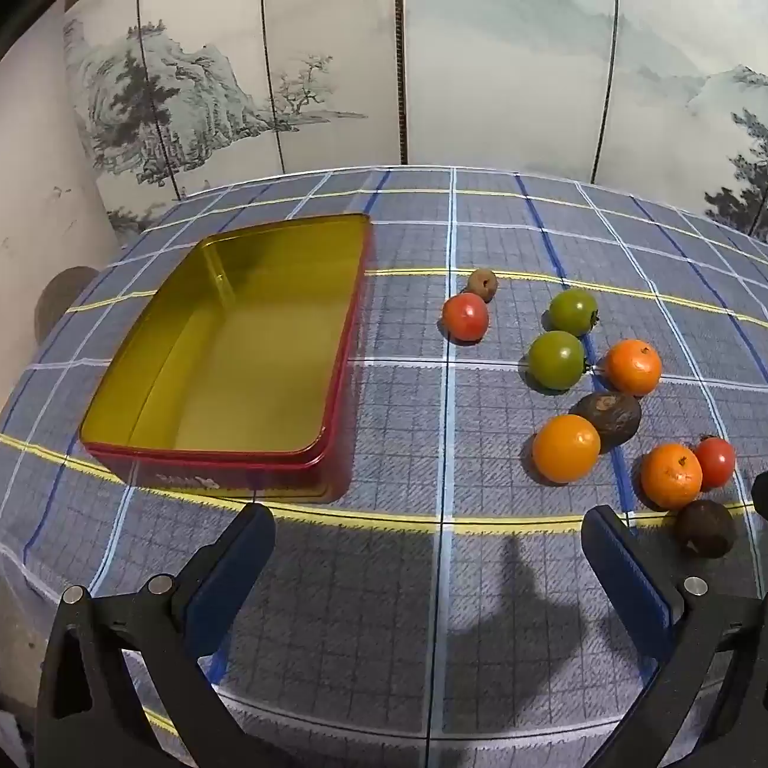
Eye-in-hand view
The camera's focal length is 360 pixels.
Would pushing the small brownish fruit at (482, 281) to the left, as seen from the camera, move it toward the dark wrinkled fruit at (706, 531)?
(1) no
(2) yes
1
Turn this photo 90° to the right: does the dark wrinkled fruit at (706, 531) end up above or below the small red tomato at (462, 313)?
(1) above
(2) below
2
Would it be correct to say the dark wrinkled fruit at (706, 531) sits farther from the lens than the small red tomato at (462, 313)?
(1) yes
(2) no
2
